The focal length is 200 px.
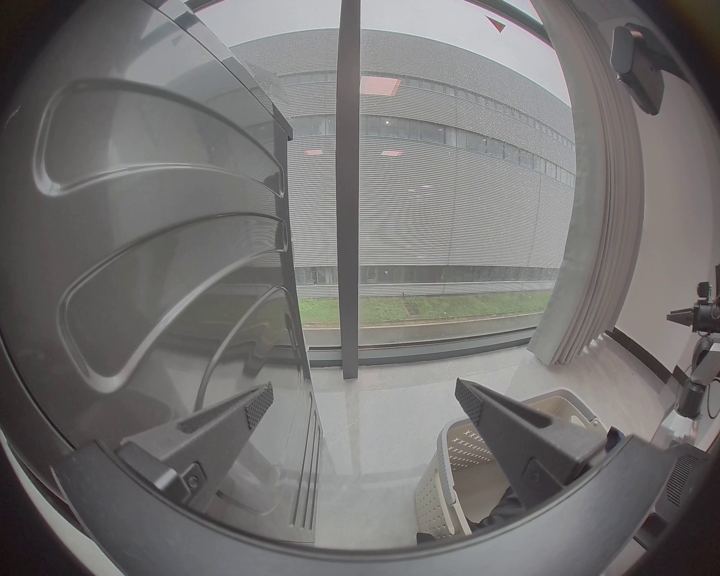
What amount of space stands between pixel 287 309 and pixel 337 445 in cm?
52.2

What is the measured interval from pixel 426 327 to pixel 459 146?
2.696ft

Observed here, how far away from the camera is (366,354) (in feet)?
2.900

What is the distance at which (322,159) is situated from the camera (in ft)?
1.920

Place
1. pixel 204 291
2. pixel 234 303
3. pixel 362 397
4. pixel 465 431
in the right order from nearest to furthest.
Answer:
pixel 204 291 → pixel 234 303 → pixel 465 431 → pixel 362 397

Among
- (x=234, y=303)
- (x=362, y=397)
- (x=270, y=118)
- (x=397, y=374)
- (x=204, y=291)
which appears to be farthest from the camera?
(x=397, y=374)

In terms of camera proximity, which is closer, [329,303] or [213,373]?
[213,373]

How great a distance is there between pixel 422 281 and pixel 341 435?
2.223 feet

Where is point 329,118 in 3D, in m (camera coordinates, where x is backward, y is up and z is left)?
(-0.529, 0.578, 0.103)

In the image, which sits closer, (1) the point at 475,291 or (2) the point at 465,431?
(2) the point at 465,431

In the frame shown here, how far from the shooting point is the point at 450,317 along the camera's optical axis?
91.3cm

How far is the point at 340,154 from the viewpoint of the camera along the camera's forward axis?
1.610ft

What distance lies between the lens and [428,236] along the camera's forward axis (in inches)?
29.67

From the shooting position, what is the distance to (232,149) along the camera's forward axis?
131 millimetres

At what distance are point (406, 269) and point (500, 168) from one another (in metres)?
0.622

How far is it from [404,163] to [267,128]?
0.592 m

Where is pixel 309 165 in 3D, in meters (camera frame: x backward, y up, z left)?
(-0.595, 0.425, 0.171)

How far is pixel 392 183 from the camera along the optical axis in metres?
0.669

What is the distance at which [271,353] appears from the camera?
0.229 m

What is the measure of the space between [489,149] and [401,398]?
1089 millimetres

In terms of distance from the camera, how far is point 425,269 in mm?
807

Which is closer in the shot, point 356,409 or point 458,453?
point 458,453

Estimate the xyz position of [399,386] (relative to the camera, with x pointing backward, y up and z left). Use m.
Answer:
(-0.754, -0.412, -0.169)
